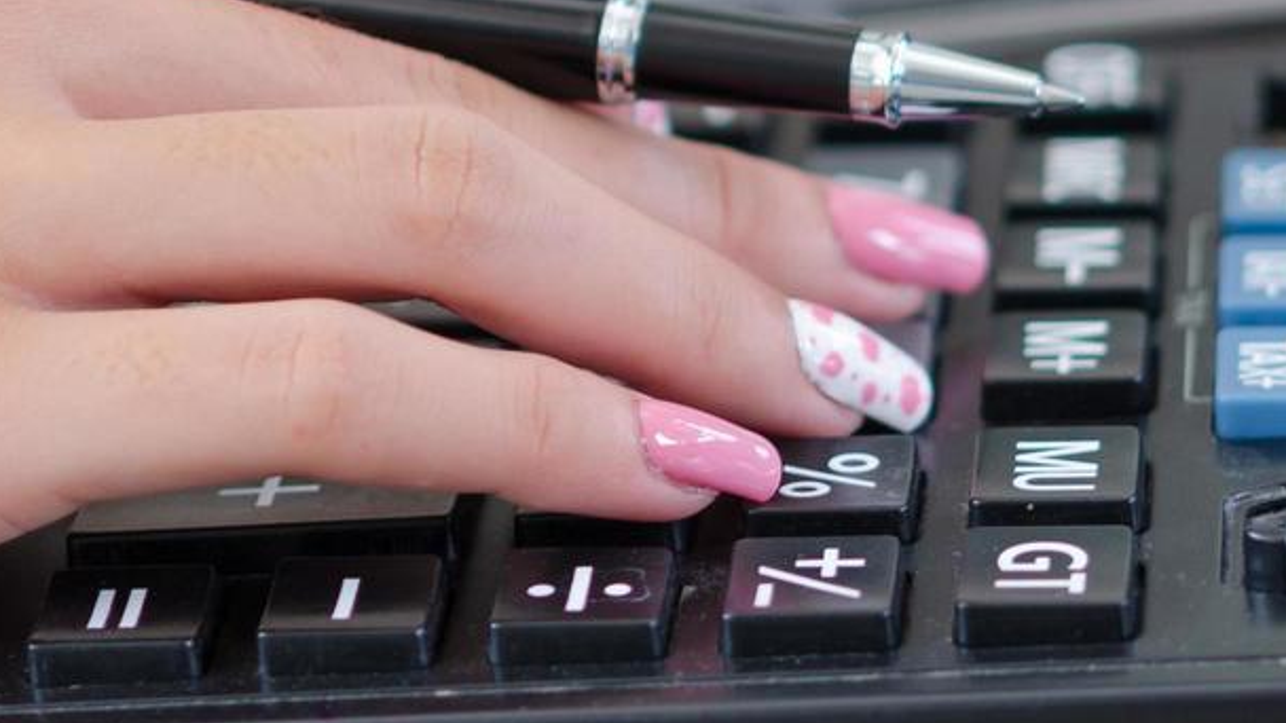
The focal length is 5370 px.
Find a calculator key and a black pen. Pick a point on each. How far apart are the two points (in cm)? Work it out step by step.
Calculator key: pixel (265, 523), depth ≈ 41.9 cm
Black pen: pixel (373, 7), depth ≈ 44.9 cm
Gap across the image ≈ 4.0 cm
Depth gap = 44.9 − 41.9 = 3.0 cm
Distance = √(gap across the image² + depth gap²) = √(4.0² + 3.0²) = 5.0 cm
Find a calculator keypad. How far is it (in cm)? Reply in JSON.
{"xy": [872, 535], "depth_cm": 41.5}
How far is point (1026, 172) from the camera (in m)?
0.47
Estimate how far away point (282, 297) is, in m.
0.42
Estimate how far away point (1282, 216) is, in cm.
45.4
